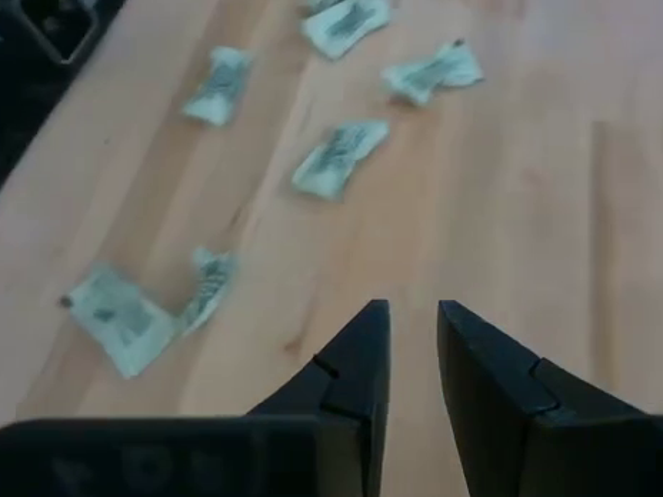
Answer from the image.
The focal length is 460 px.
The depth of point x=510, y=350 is 0.076m.
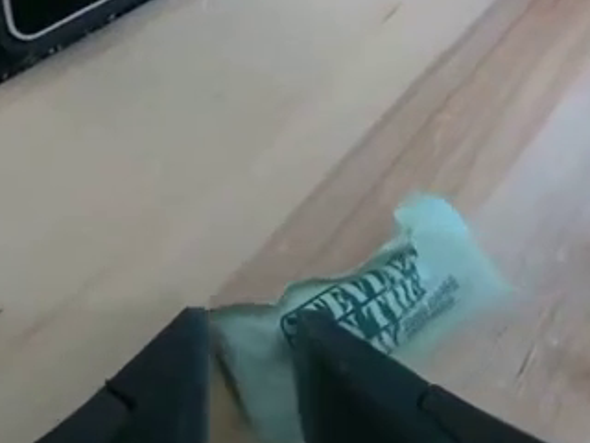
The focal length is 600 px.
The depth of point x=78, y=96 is 0.120m.
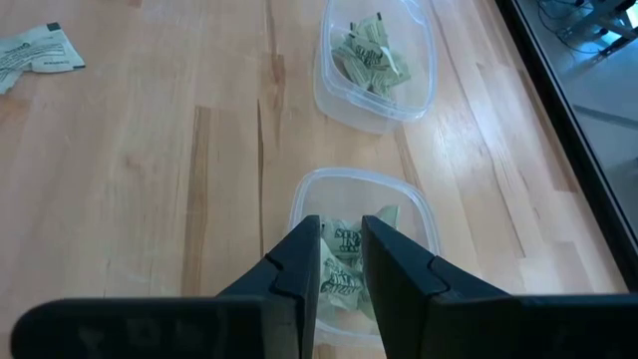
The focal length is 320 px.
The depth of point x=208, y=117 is 0.221m.
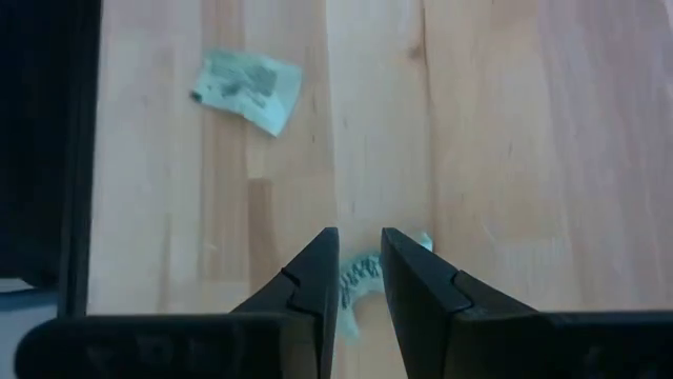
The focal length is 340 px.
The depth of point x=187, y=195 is 0.170m.
